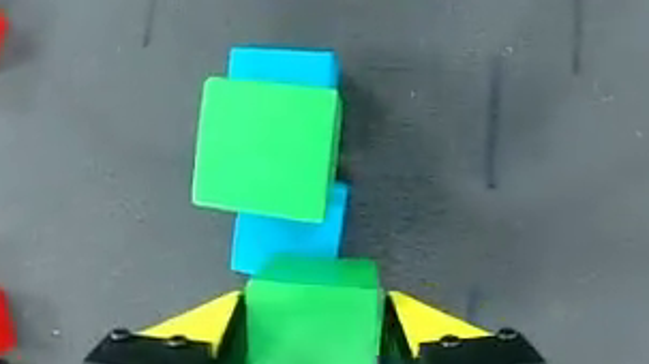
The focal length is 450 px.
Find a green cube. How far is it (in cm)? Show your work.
Location: (266, 133)
Edges: (199, 142), (335, 157)
Size in pixels = √((335 − 199)² + (157 − 142)²) = 137 px
Physical size ≈ 3.0 cm
Depth = focal length × physical size / size in pixels = 450 × 3.0 / 137 = 9.9 cm
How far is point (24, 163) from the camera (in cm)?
16.5
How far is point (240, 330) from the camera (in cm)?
9.1
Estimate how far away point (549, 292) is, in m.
0.142
